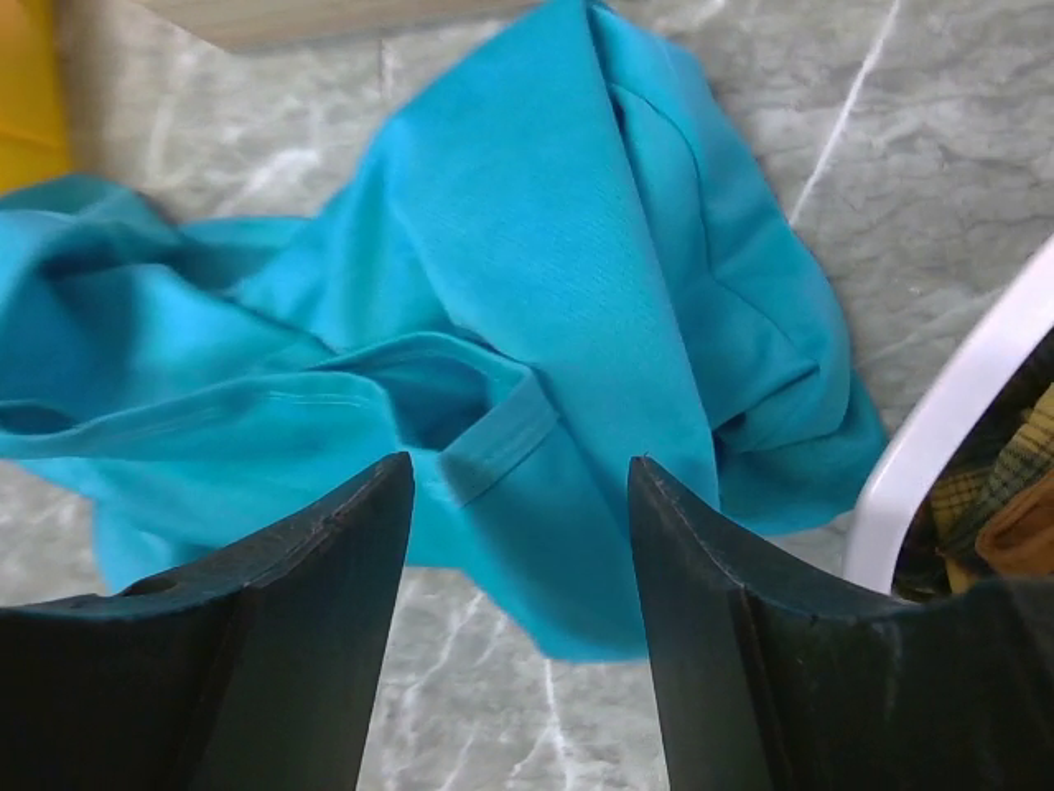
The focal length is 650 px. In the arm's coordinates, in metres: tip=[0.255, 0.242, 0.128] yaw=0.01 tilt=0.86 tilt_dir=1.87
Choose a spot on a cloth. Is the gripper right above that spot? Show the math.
Cloth: pixel (557, 280)
Spot straight below the gripper: (559, 451)
Offset right in the image ~ -0.004 m
Offset up in the image ~ 0.048 m
Image right, in the arm's axes = (cos(yaw), sin(yaw)) = (cos(0.01), sin(0.01)) = (1.000, 0.010)
Image up, in the arm's axes = (-sin(yaw), cos(yaw)) = (-0.010, 1.000)
Move = offset right * image right + offset up * image up = -0.004 * (1.000, 0.010) + 0.048 * (-0.010, 1.000) = (-0.004, 0.048) m
Goal = tip + move = (0.255, 0.242) + (-0.004, 0.048) = (0.251, 0.290) m
Length of the move = sqrt((-0.004)**2 + 0.048**2) = 0.048 m
Lined up (within 0.02 m)? 0.048 >= 0.02, so no
